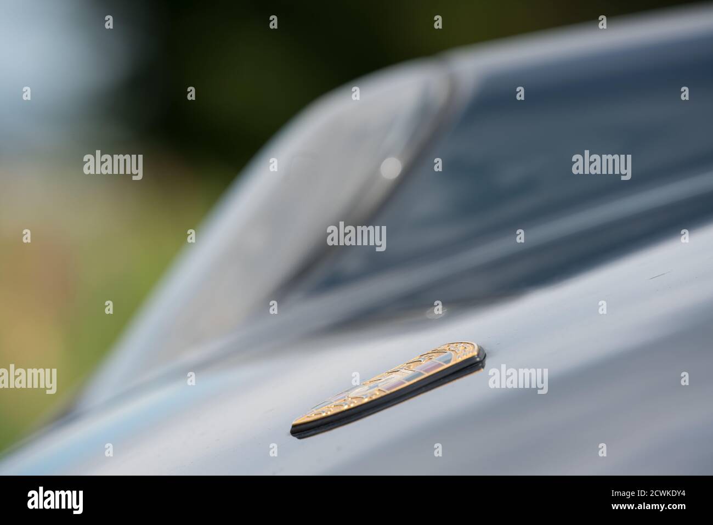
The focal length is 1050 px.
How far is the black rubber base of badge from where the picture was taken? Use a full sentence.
The photo places the black rubber base of badge at a depth of 29.1 centimetres.
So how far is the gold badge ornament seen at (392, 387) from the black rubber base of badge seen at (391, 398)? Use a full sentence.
Taking depth into account, the gold badge ornament seen at (392, 387) and the black rubber base of badge seen at (391, 398) are 0.4 centimetres apart.
